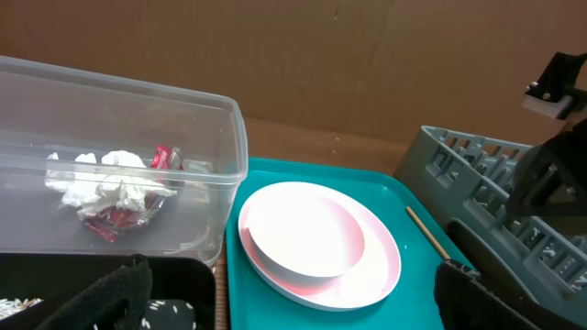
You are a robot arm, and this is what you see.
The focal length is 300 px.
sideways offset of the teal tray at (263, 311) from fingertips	0.026 m to the left
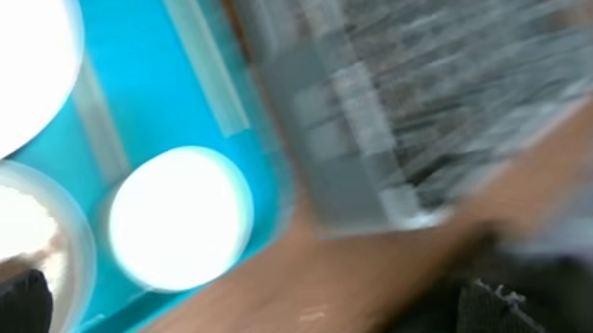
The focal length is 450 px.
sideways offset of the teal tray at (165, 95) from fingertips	0.071 m to the left
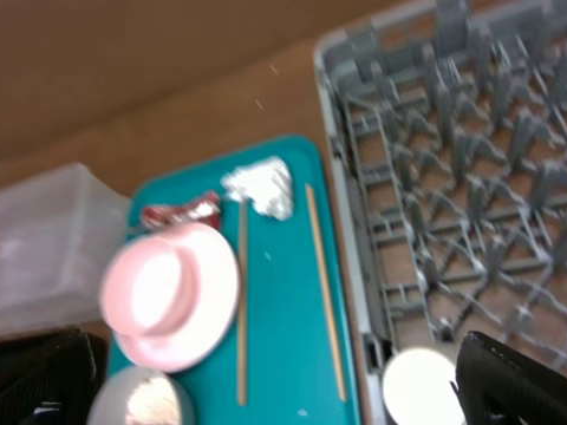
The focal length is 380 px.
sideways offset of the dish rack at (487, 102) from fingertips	0.235 m to the right
